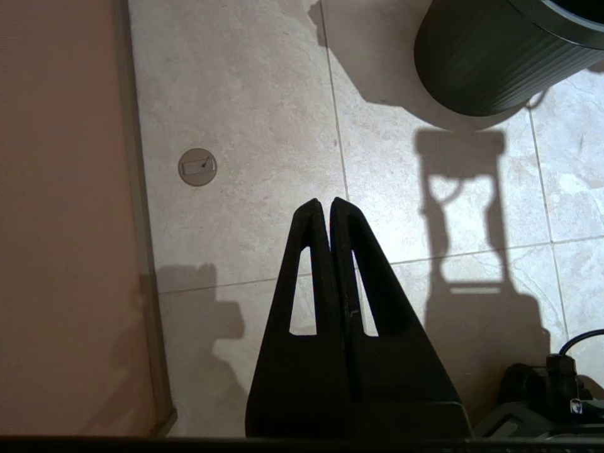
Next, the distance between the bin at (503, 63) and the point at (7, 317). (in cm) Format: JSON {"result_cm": 55.1}
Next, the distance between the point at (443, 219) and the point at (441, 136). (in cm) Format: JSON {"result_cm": 13.0}
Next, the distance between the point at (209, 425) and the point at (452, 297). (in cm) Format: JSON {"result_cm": 41.2}
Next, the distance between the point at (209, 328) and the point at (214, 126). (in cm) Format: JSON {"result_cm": 31.1}
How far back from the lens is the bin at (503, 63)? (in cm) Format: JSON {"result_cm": 47.9}
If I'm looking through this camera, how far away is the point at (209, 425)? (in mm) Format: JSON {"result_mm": 599}
